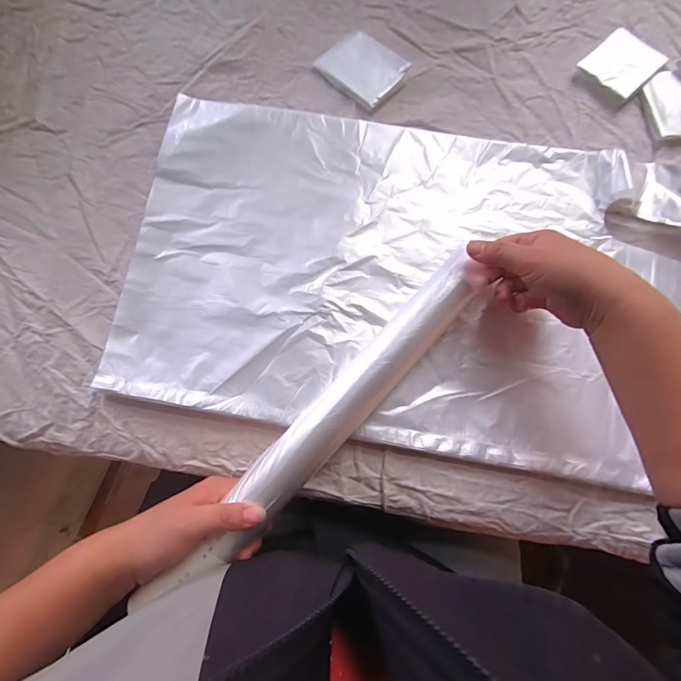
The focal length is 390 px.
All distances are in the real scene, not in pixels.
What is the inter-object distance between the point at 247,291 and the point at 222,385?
8.9cm

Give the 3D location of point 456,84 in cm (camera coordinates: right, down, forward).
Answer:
(12.5, -27.7, 42.5)

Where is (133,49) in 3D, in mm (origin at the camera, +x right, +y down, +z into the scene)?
(-229, -323, 436)

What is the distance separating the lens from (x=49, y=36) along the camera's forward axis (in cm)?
43.8

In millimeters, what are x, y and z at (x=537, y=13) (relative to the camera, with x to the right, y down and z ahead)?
(221, -367, 442)

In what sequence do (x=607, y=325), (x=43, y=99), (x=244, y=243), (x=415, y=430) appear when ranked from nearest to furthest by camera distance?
(x=607, y=325) → (x=415, y=430) → (x=244, y=243) → (x=43, y=99)

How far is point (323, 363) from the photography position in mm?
351

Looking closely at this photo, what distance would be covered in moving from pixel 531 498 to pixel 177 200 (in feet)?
1.42

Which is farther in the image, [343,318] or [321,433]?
[343,318]

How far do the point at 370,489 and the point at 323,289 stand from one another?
186 mm

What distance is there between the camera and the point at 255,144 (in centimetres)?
39.7

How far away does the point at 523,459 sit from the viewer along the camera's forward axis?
33.3 cm

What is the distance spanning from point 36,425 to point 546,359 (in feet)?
1.54

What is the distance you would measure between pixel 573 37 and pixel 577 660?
568 millimetres

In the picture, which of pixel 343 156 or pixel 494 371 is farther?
pixel 343 156

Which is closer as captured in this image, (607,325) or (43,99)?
(607,325)

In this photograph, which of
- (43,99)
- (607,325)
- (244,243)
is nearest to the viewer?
(607,325)

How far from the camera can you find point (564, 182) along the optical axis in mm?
384

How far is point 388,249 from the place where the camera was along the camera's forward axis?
0.37 m

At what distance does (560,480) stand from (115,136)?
1.795 feet

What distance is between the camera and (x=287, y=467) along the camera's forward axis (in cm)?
30.2

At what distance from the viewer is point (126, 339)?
35.9 centimetres

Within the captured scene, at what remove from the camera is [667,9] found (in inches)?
17.46
